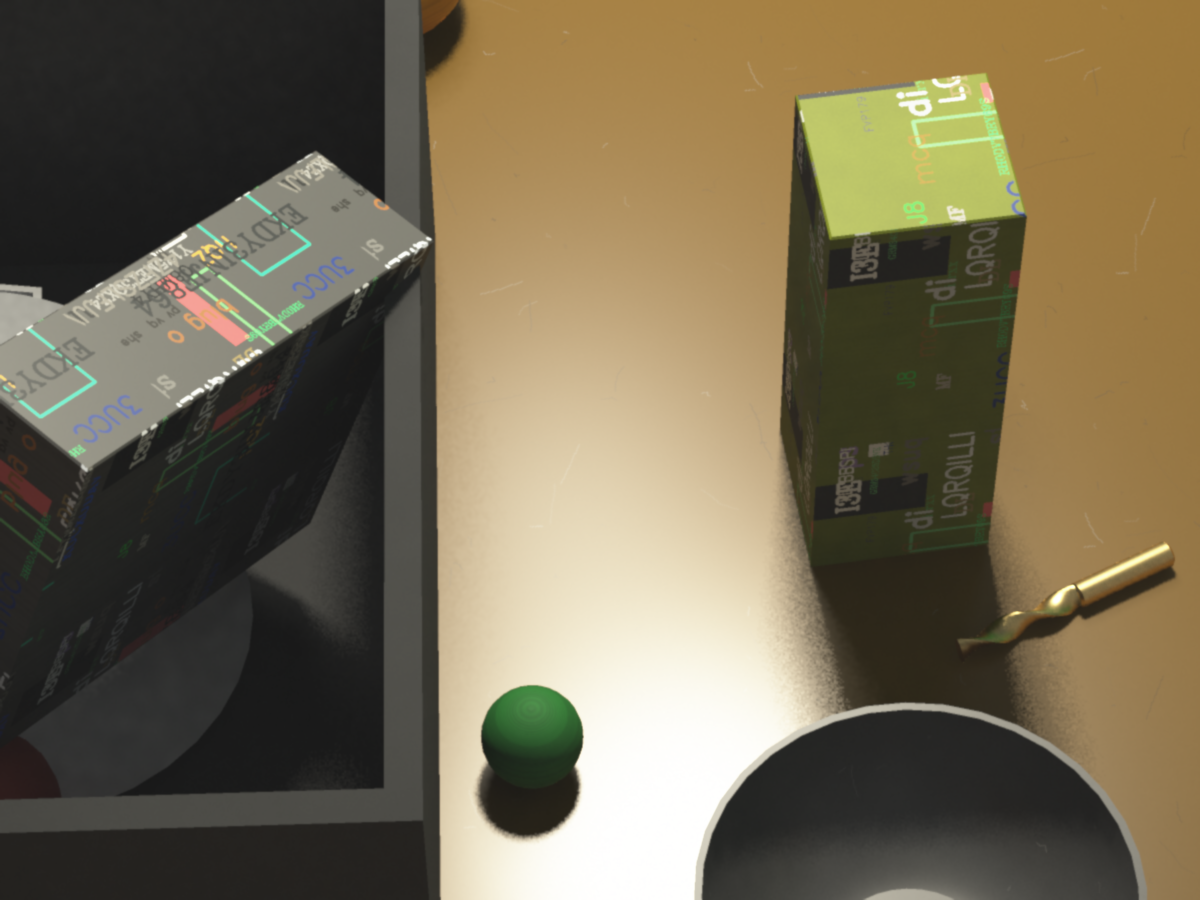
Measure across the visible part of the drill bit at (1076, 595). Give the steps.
True size ~ 9.9 cm
Endpoints: (957, 651), (1172, 551)
Size in pixels = sqrt((1172 - 957)**2 + (651 - 551)**2) = 237 px
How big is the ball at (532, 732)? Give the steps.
True size ~ 3.9 cm
Endpoints: (532, 685), (532, 787)
Size in pixels = 787 - 685 = 102 px
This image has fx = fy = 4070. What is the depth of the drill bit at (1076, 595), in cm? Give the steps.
Distance from the camera = focal length * true size / size in pixels = 4070 * 9.9 / 237 = 170.0 cm
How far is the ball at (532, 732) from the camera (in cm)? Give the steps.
Distance from the camera = focal length * true size / size in pixels = 4070 * 3.9 / 102 = 155.6 cm
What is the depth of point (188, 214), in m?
1.713
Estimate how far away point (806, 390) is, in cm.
158.9
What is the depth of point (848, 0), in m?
1.830
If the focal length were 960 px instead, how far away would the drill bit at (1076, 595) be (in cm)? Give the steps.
Distance from the camera = focal length * true size / size in pixels = 960 * 9.9 / 237 = 40.1 cm
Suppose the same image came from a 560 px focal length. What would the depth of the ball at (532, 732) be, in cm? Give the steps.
Distance from the camera = focal length * true size / size in pixels = 560 * 3.9 / 102 = 21.4 cm
